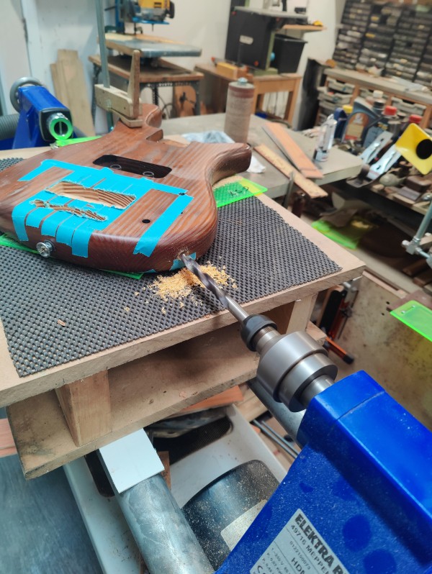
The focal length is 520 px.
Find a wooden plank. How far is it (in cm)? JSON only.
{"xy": [135, 398], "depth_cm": 70.3}
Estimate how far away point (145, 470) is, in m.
0.67
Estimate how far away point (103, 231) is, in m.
0.64
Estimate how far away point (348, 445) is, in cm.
46.5
